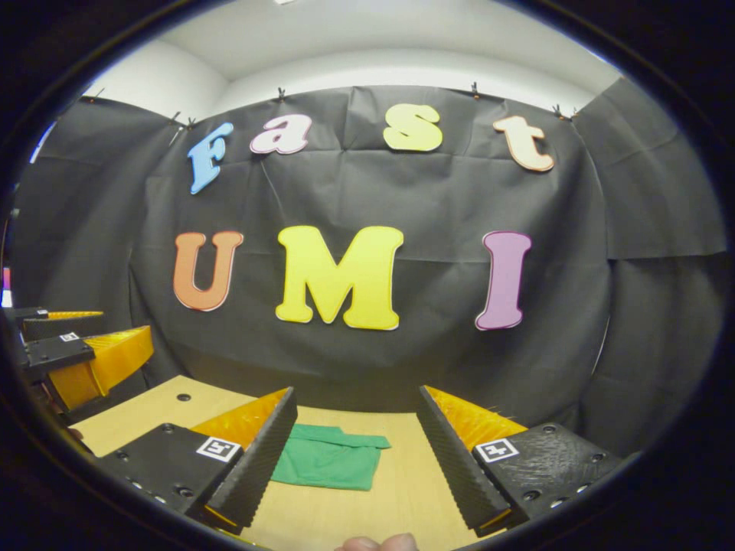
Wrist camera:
Prompt: Estimate the real-world distance between the spot at 460,393 and the spot at 380,356. Give it in millimeters.
Response: 317 mm

Prompt: Could you tell me how far apart the spot at 344,452 and the spot at 430,110 really are (millimeters)?
Response: 1286 mm

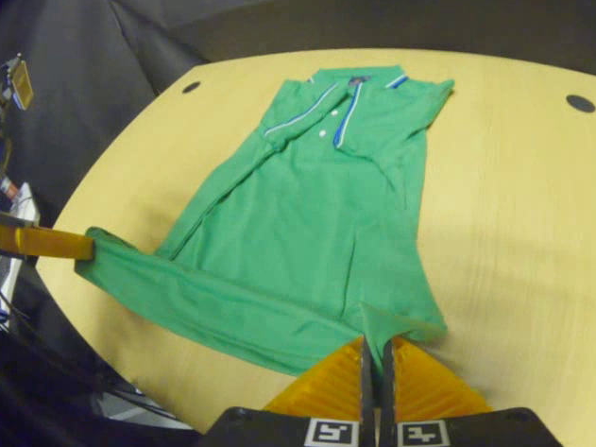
Prompt: Estimate the real-world distance between the spot at 272,389 and the spot at 541,121. Give it in millimeters.
Response: 490 mm

Prompt: Could you tell me how far apart the spot at 171,326 and the spot at 503,369 really are (millimeters)?
Response: 314 mm

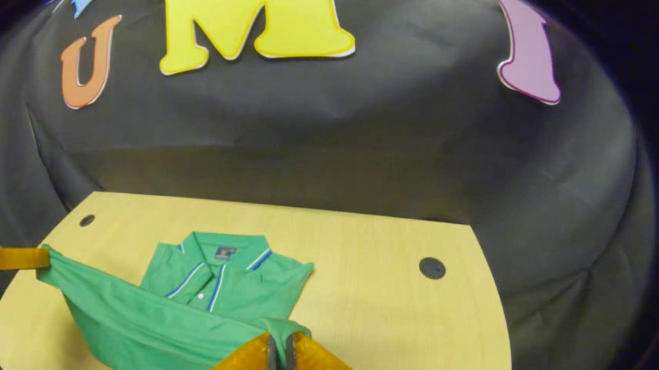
Prompt: Estimate the real-world distance between the spot at 302,205 and the spot at 216,57. Give it in millimeters.
Response: 379 mm

Prompt: Could you tell me how far apart the spot at 202,137 and the spot at 486,271 really are (millimeters)?
Response: 631 mm

